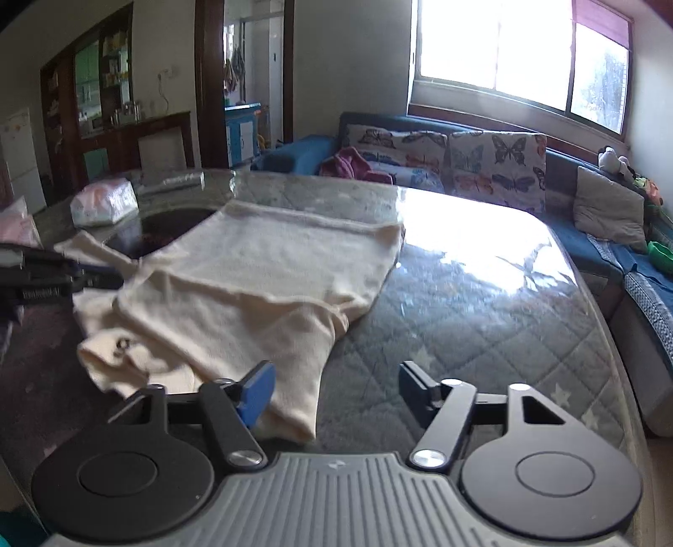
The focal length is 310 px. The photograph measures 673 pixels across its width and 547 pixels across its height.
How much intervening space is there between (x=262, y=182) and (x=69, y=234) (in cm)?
42.9

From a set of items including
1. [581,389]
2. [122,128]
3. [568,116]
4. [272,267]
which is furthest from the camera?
[568,116]

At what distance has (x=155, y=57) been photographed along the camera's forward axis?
6.045 ft

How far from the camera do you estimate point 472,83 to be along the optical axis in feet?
6.77

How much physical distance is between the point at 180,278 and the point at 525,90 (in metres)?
2.98

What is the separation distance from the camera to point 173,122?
2029 millimetres

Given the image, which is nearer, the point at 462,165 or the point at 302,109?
the point at 462,165

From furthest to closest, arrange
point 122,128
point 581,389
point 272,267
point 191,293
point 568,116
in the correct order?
1. point 568,116
2. point 122,128
3. point 272,267
4. point 191,293
5. point 581,389

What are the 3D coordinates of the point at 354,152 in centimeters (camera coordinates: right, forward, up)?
(10.2, 158.2, 75.7)

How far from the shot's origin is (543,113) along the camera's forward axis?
1.88 metres

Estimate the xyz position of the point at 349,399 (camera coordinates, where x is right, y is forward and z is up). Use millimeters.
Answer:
(10, 215, -77)

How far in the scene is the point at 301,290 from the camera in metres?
0.30

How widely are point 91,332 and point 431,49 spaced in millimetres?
2946

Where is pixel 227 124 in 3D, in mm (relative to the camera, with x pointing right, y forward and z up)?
(-1080, 2675, 1673)

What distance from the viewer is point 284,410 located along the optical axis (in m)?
0.18

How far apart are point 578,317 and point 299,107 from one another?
217.2cm

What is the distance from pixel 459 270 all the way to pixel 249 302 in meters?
0.24

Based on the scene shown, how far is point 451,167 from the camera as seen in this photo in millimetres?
1640

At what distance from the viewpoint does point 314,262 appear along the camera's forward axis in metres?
0.35

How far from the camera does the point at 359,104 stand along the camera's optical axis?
5.960ft

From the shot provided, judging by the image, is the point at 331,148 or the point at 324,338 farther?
the point at 331,148

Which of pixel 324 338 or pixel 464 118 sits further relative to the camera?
pixel 464 118

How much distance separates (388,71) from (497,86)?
3.809 ft
